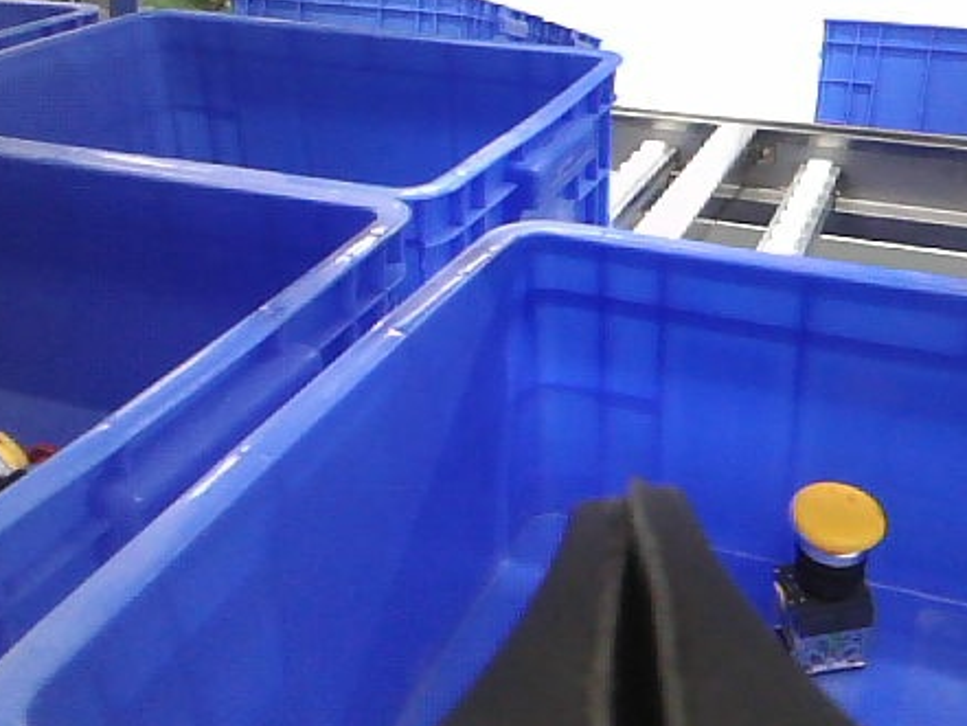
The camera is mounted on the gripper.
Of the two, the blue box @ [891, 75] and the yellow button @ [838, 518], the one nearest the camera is the yellow button.
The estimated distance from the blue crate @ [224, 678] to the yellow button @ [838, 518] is 22 cm.
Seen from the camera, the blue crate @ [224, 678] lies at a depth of 30 cm.
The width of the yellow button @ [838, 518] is 4 cm.
